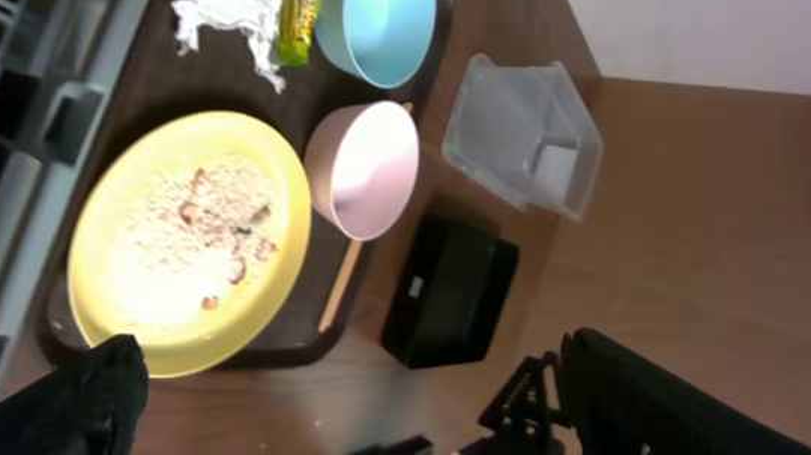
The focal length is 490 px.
Q1. The dark brown tray near [173, 86] would linger in the frame longest under a pan in which direction, right or left?
A1. left

Q2. If this photo were printed across a two-page spread, which page would the dark brown tray near [173, 86] be on, left or right?
A2. left

Q3. Would turning the camera left swing it toward or away from the big yellow plate near [211, 134]?
A3. toward

